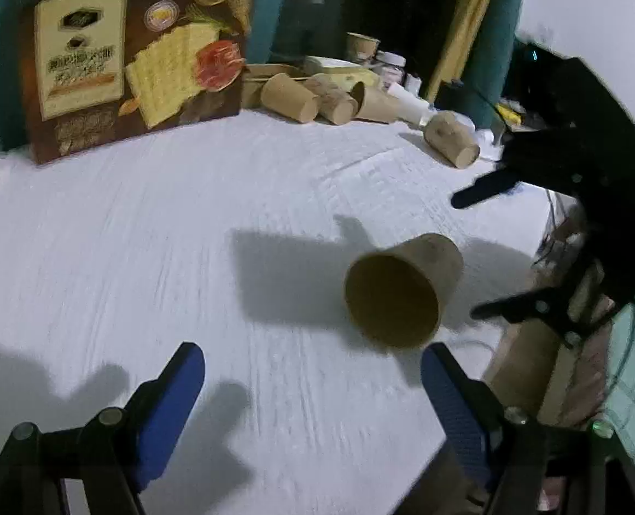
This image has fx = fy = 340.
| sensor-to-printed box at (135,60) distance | 32.8 cm |
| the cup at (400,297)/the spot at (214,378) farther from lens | the cup at (400,297) |
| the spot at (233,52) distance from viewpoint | 42.5 cm |
